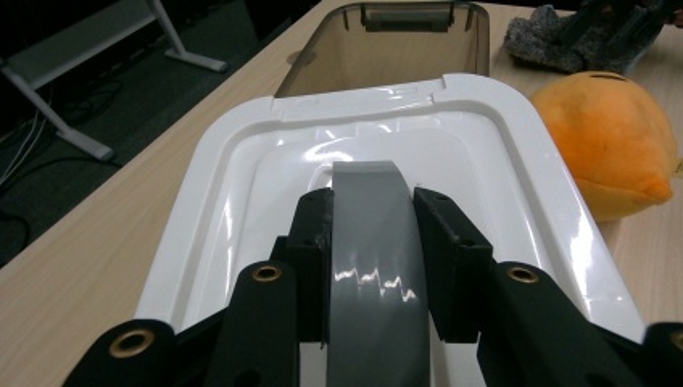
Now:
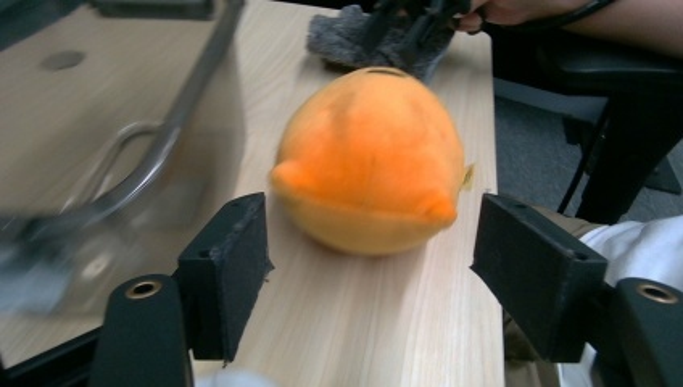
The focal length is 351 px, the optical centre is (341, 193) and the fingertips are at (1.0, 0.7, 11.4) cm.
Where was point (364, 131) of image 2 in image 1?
[598, 124]
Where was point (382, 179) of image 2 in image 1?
[611, 161]
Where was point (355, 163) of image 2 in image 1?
[588, 148]
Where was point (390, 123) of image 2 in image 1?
[620, 119]
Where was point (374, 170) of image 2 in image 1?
[605, 154]
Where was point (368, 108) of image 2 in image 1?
[600, 107]
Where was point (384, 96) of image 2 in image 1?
[613, 97]
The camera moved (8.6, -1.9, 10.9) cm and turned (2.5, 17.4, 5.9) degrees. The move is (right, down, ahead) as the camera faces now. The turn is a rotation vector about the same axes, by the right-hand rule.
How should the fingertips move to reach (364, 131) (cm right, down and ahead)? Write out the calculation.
In image 1: (598, 124)
Lens distortion: small
Without the rotation = (598, 124) rotated by (-2.5, -17.4, -5.9) degrees = (453, 132)
Disparity in x = 453 - 364 = 89 px
Pixels from centre = 453 - 341 = 112 px
Depth = (focal length × move right - pixels from centre × move ahead) / disparity = (351 × 8.6 - 112 × 10.9) / 89 = (3018.6 - 1220.8) / 89 = 1797.8 / 89 = 20.2 cm
Right of the camera = (x - centre x) × depth / focal length = (364 - 341) × 20.2 / 351 = 1.3 cm
Down from the camera = (y - centre y) × depth / focal length = (131 - 193) × 20.2 / 351 = -3.6 cm
Offset = (right, down, depth) - fingertips = (1.3, -3.6, 20.2) - (1.0, 0.7, 11.4) = (0.3, -4.3, 8.8) cm
Is that point where the fingertips would close? no
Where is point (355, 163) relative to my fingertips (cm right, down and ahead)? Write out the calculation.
In image 1: (588, 148)
Lens distortion: small
Without the rotation = (588, 148) rotated by (-2.5, -17.4, -5.9) degrees = (448, 152)
Disparity in x = 448 - 355 = 93 px
Pixels from centre = 448 - 341 = 107 px
Depth = (focal length × move right - pixels from centre × move ahead) / disparity = (351 × 8.6 - 107 × 10.9) / 93 = (3018.6 - 1166.3) / 93 = 1852.3 / 93 = 19.9 cm
Right of the camera = (x - centre x) × depth / focal length = (355 - 341) × 19.9 / 351 = 0.8 cm
Down from the camera = (y - centre y) × depth / focal length = (163 - 193) × 19.9 / 351 = -1.7 cm
Offset = (right, down, depth) - fingertips = (0.8, -1.7, 19.9) - (1.0, 0.7, 11.4) = (-0.2, -2.4, 8.5) cm
Is that point where the fingertips would close? no
